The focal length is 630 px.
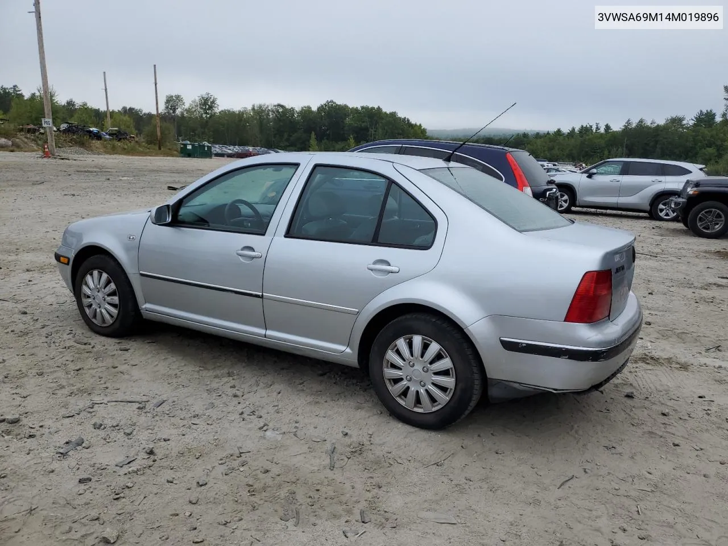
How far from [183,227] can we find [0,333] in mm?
1895

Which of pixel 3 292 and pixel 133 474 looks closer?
pixel 133 474

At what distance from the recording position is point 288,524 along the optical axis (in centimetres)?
281

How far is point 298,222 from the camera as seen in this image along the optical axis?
13.3 ft

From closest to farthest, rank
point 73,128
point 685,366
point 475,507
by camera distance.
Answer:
point 475,507
point 685,366
point 73,128

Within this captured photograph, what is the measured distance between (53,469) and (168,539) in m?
0.88

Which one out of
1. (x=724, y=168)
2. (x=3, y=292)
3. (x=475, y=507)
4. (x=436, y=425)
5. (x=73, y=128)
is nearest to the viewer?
(x=475, y=507)

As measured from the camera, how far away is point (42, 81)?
33.0m

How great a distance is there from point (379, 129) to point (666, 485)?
57.8 meters

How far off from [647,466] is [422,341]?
1.36m

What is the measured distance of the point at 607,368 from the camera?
335 cm

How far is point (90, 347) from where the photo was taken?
4.81 m

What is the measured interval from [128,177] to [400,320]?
20.7 m

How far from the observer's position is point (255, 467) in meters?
3.26

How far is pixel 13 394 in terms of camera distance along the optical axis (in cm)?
398

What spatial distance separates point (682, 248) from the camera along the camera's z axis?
10828 millimetres

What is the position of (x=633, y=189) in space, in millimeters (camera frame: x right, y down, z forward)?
(6739, -2095, 15766)

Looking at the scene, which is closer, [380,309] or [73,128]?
[380,309]

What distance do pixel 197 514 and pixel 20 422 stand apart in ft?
4.77

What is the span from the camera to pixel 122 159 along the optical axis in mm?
40875

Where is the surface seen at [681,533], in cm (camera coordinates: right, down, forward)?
(141, 116, 280)

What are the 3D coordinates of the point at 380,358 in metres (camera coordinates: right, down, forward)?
(0.10, 0.50, 3.70)

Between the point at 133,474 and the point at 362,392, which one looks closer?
the point at 133,474
